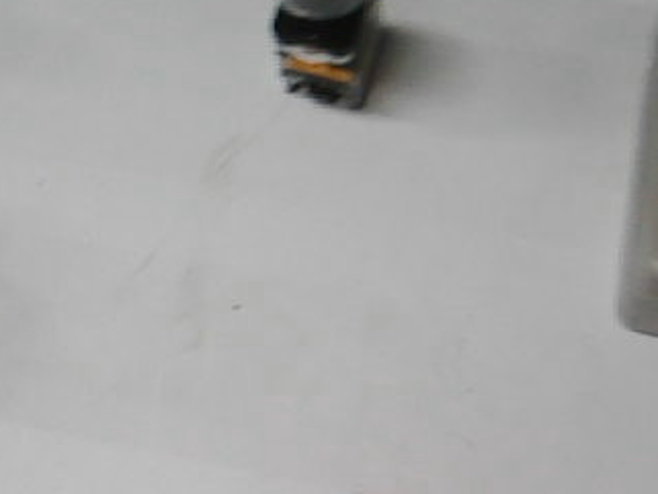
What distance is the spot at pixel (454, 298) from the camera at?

~338mm

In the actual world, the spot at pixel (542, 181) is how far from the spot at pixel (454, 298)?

~54mm

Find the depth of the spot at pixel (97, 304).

~342mm

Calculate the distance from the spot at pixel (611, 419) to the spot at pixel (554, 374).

~23mm

